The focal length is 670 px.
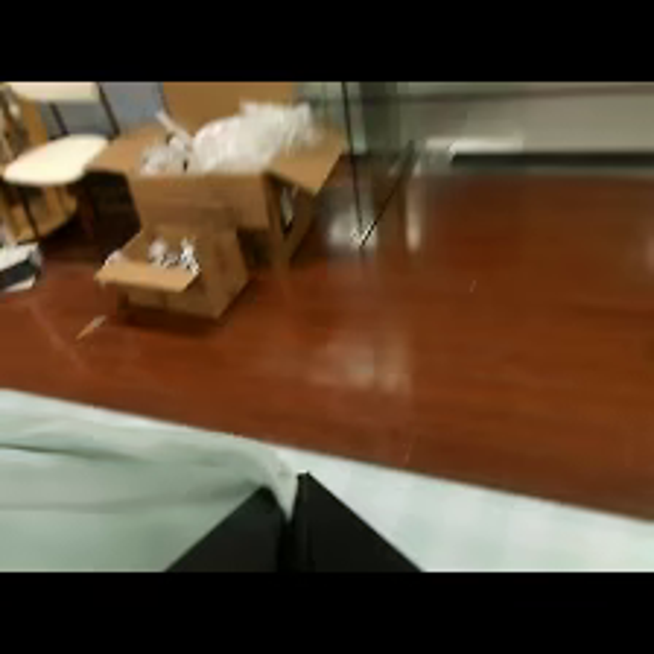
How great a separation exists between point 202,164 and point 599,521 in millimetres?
1777

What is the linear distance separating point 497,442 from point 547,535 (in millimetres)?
1101

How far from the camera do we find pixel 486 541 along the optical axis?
692 mm

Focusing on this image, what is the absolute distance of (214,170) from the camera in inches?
84.58

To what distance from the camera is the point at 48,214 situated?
270.9 cm

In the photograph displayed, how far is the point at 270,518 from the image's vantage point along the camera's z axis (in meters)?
0.159

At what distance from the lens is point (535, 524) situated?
2.282 ft

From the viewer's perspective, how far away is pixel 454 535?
70.3 centimetres

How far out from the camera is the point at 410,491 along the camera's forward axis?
2.459 ft

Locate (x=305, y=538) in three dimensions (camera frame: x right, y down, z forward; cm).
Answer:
(0.5, 4.1, 15.8)

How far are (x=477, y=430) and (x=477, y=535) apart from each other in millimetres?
1132

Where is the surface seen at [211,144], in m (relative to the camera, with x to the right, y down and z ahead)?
(-0.232, -0.702, 2.146)

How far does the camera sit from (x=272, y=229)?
88.37 inches

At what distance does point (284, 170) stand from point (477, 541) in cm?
166.3

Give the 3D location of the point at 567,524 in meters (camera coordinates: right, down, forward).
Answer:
(0.291, 0.165, 0.689)

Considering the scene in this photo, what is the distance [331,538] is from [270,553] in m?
0.016

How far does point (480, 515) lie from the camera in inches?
28.13
